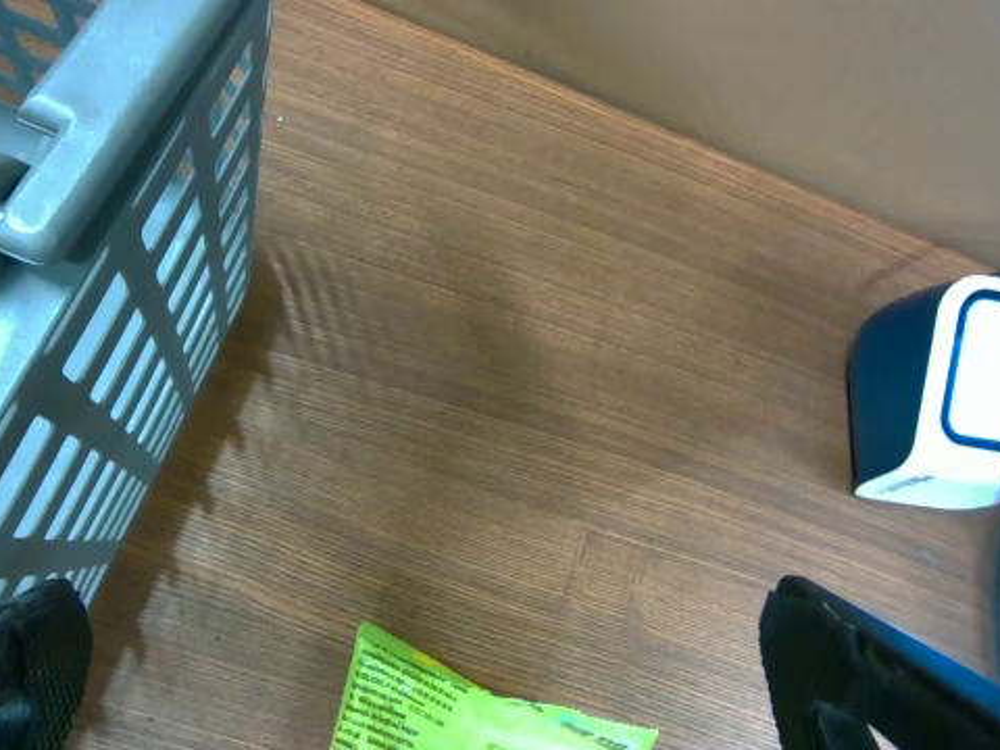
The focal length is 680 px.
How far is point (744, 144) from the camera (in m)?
0.465
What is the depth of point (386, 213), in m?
0.415
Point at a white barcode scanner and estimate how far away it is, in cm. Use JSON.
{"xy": [953, 344], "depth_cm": 35.7}
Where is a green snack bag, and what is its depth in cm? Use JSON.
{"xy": [415, 709], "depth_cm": 30.8}
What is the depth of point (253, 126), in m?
0.215
